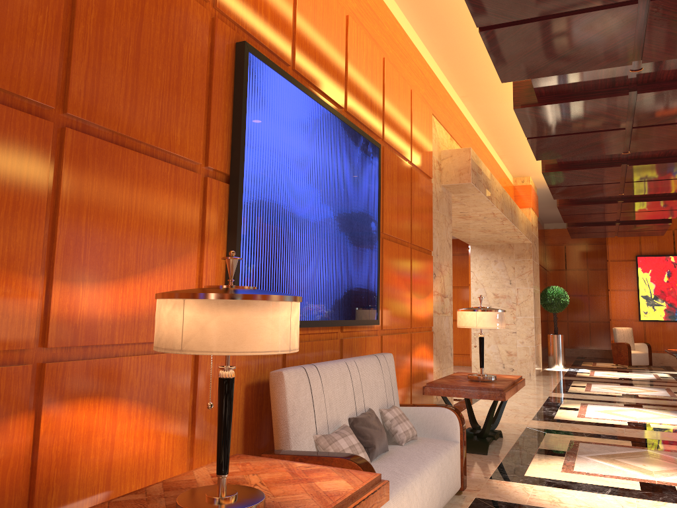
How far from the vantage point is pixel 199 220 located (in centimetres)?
271

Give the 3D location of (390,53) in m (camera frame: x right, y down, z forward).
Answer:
(0.47, -1.62, 5.35)

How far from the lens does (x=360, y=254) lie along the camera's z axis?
14.1ft

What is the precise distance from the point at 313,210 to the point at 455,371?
9.98 m

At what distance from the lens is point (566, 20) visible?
4112 millimetres

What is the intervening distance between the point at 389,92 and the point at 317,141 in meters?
1.72

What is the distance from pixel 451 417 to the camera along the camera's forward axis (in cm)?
403

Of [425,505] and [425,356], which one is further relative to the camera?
[425,356]

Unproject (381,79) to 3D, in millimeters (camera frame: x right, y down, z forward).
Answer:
(372, -1301, 5032)

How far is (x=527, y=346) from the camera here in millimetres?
12107

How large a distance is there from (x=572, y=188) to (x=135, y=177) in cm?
853

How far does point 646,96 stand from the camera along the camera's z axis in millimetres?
5495

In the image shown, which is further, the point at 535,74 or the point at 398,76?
the point at 398,76

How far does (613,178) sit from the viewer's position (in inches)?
345

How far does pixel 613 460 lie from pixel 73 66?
516 centimetres

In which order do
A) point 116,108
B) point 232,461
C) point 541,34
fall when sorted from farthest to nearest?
point 541,34 > point 232,461 > point 116,108

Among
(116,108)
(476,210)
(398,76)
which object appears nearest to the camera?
(116,108)

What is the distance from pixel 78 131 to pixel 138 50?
1.54 ft

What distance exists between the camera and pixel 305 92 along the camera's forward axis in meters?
3.57

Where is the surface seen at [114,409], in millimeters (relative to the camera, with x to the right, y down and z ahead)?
(-831, 663, 2169)

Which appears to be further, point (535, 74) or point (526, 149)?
point (526, 149)

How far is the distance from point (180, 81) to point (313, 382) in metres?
1.63

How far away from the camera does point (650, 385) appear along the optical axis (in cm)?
1065
